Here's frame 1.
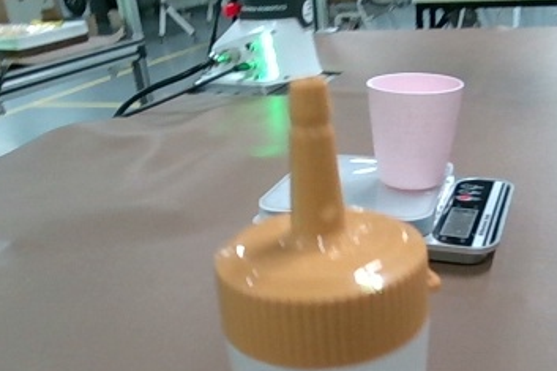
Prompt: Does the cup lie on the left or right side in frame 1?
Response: right

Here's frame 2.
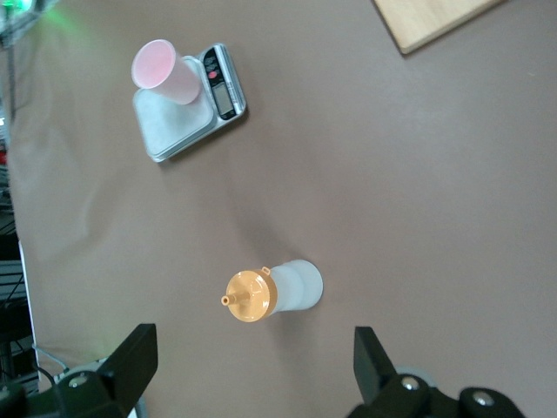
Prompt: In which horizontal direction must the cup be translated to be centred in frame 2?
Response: right

